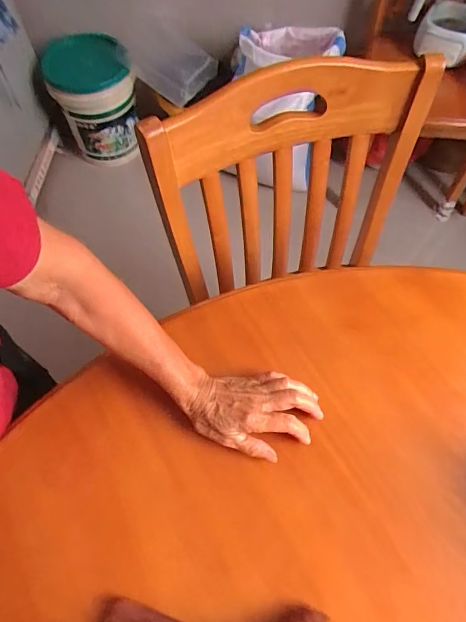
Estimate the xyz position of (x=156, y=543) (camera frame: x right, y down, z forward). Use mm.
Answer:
(-78, 237, 445)

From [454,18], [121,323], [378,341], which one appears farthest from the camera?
[454,18]

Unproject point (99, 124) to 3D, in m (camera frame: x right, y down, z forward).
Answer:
(-0.450, -0.628, 1.468)

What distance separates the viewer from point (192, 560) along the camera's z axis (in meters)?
0.438

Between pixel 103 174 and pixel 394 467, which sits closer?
pixel 394 467

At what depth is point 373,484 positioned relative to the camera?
475mm

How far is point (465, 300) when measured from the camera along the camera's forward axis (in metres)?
0.565

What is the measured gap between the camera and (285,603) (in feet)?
1.366

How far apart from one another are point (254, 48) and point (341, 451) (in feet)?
3.878

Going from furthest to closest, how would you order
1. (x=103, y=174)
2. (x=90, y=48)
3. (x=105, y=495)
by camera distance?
(x=103, y=174), (x=90, y=48), (x=105, y=495)

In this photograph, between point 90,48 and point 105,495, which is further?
point 90,48

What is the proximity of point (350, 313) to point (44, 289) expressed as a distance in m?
0.369

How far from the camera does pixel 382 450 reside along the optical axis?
19.39 inches

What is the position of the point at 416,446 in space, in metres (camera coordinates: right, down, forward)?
(0.208, 0.154, 0.493)

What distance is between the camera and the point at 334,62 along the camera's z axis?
21.84 inches

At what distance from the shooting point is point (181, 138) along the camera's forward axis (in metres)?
0.546

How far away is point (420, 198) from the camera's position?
158.8cm

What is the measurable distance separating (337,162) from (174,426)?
1.428 metres

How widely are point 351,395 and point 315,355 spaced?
0.064 meters

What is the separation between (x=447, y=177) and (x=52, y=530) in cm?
178.3

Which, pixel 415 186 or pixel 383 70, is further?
pixel 415 186

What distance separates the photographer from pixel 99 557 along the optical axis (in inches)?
17.13

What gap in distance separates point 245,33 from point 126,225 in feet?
2.837
